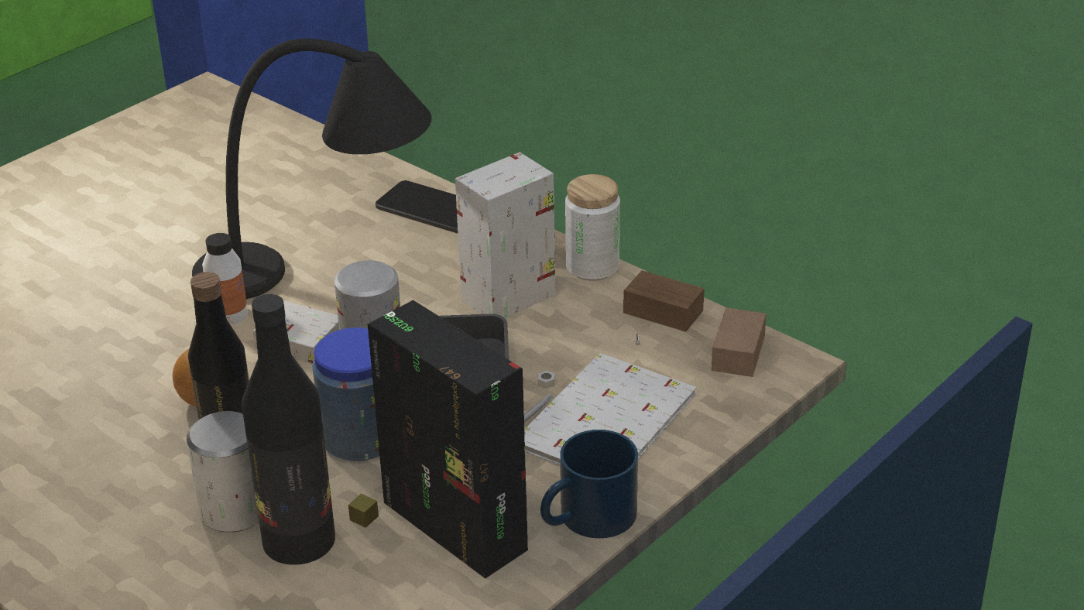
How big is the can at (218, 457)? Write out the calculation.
Real size ≈ 12.6 cm
Endpoints: (212, 413), (230, 532)
Apparent size = √((230 - 212)² + (532 - 413)²) = 120 px
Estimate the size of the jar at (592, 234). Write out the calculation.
Real size ≈ 13.3 cm
Endpoints: (592, 174), (592, 279)
Apparent size = 279 - 174 = 105 px
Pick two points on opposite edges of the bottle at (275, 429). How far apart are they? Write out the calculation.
Real size ≈ 7.5 cm
Endpoints: (245, 433), (322, 424)
Apparent size = √((322 - 245)² + (433 - 424)²) = 78 px
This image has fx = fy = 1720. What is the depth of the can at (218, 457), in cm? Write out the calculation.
Depth = focal length · real size / apparent size = 1720 · 12.6 / 120 = 180.6 cm
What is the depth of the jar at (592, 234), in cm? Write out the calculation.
Depth = focal length · real size / apparent size = 1720 · 13.3 / 105 = 217.9 cm
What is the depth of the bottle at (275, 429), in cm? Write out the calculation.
Depth = focal length · real size / apparent size = 1720 · 7.5 / 78 = 165.4 cm
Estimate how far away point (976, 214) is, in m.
3.791
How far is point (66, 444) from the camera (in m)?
1.929
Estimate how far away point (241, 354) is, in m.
1.828
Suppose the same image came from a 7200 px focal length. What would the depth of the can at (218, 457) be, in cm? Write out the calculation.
Depth = focal length · real size / apparent size = 7200 · 12.6 / 120 = 756.0 cm
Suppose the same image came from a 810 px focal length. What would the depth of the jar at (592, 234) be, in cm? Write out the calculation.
Depth = focal length · real size / apparent size = 810 · 13.3 / 105 = 102.6 cm
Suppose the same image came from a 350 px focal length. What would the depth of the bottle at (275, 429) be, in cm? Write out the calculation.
Depth = focal length · real size / apparent size = 350 · 7.5 / 78 = 33.7 cm
